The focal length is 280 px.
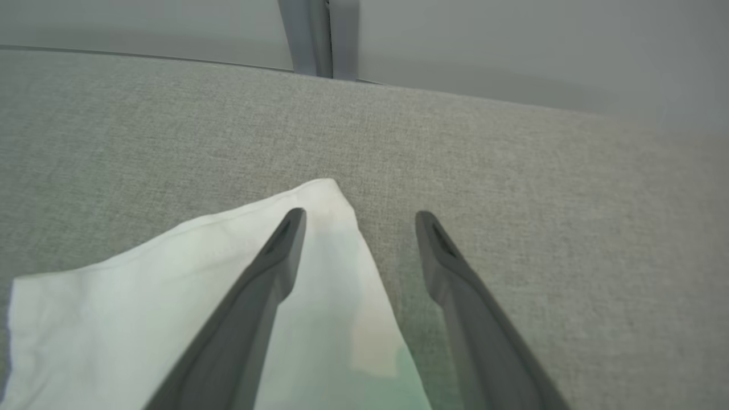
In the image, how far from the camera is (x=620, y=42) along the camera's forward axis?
13.42 inches

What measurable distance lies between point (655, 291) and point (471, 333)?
12.4 cm

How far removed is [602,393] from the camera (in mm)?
104

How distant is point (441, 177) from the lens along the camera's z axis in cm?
13.6

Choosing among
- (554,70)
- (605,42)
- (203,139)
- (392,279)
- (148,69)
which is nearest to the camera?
(392,279)

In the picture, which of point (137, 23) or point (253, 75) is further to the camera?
point (137, 23)

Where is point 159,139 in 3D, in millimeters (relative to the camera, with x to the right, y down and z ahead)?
(-101, -31, 136)

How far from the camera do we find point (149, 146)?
0.13 m

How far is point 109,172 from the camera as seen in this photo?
12.7cm

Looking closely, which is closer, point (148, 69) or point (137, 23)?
point (148, 69)

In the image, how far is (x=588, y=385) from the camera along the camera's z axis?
104 millimetres

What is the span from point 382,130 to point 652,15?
1.331 feet

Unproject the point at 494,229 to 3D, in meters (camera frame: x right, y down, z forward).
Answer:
(0.060, 0.013, 0.126)

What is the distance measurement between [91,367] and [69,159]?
0.10 metres

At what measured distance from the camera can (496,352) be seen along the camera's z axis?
58 millimetres

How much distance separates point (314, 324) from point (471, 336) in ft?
0.21

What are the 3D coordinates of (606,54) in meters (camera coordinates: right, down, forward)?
(0.330, -0.199, 0.362)

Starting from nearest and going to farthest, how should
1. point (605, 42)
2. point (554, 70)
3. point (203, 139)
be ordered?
point (203, 139), point (605, 42), point (554, 70)

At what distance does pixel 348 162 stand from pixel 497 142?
0.08 metres

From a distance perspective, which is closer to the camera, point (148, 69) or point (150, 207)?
point (150, 207)

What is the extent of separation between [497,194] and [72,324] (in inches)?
7.35

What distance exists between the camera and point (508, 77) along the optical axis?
42.8 cm

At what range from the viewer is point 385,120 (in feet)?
0.49
